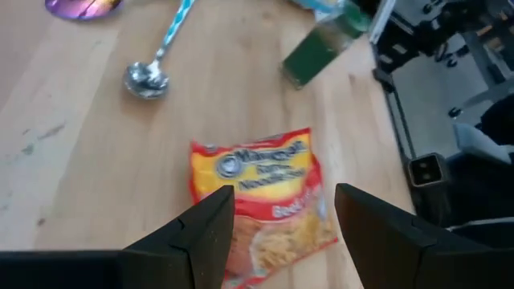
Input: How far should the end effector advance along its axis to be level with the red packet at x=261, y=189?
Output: ~0.084 m.
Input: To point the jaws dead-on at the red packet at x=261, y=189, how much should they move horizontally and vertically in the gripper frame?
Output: Left: 0.009 m, down: 0.045 m.
